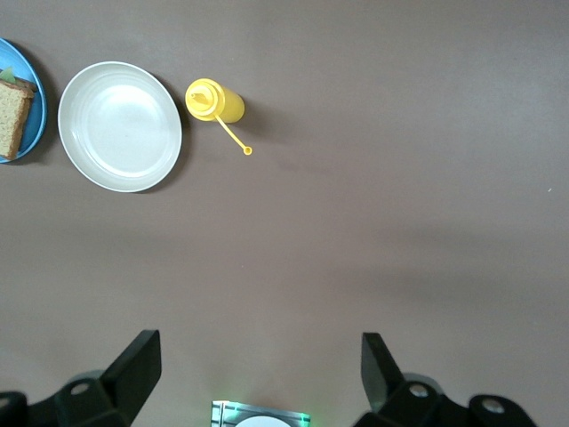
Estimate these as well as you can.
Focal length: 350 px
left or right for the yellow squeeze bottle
Left.
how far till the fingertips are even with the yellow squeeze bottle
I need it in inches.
9.9 inches.
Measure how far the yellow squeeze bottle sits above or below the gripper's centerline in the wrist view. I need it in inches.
Up 6.4 inches.
